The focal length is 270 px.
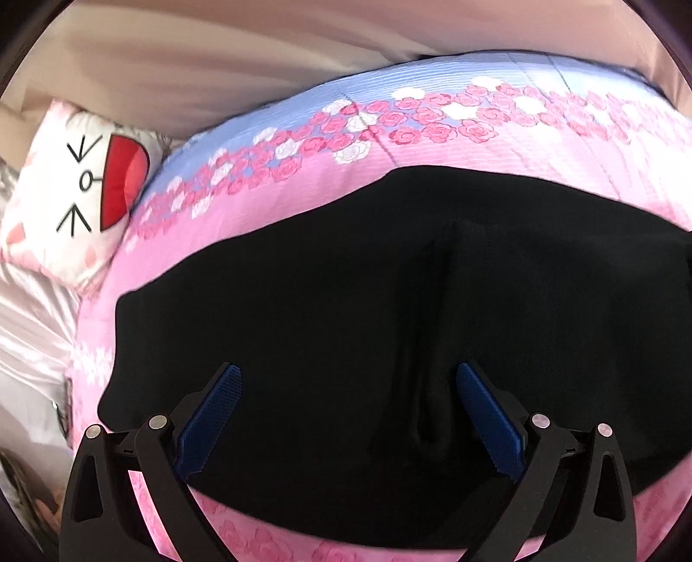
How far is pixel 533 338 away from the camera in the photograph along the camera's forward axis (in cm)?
11.9

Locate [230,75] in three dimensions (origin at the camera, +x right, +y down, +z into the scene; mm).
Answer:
(-171, -317, 273)

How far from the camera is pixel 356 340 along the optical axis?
0.16 meters

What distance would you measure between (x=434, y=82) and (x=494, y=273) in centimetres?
26.6

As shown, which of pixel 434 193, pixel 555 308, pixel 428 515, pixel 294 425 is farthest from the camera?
pixel 434 193

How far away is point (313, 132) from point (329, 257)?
181 millimetres

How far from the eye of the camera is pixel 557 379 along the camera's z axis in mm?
104

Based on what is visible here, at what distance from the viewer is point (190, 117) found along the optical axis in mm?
350

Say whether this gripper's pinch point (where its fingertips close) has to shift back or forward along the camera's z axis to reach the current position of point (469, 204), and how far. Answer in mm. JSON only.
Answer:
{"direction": "forward", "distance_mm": 41}

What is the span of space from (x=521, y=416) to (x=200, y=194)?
387 millimetres

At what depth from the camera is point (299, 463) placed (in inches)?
5.49

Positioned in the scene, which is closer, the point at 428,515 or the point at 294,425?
the point at 428,515

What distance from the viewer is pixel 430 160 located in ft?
0.64

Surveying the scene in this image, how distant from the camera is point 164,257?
0.28 metres

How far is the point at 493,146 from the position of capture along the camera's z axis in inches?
7.08

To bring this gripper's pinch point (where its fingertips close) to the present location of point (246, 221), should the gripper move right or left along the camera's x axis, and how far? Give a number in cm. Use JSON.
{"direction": "left", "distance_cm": 9.6}

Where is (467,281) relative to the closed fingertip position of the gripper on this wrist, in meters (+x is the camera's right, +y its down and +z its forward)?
(0.069, -0.040, 0.011)

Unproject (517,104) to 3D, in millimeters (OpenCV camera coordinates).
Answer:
(183, -200, 190)

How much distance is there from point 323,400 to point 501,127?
0.27m

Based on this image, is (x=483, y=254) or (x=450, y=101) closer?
(x=483, y=254)

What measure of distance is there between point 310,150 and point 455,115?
6.11 inches

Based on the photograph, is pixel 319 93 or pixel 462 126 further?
pixel 319 93

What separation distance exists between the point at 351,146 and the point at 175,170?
1.204 feet

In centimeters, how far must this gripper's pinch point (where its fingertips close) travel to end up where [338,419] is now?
4.2

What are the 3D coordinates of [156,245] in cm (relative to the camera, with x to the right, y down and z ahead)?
(-26.6, -6.4, 30.5)

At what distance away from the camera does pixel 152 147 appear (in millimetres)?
376

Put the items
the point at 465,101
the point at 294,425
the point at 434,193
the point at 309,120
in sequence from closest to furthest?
1. the point at 294,425
2. the point at 434,193
3. the point at 465,101
4. the point at 309,120
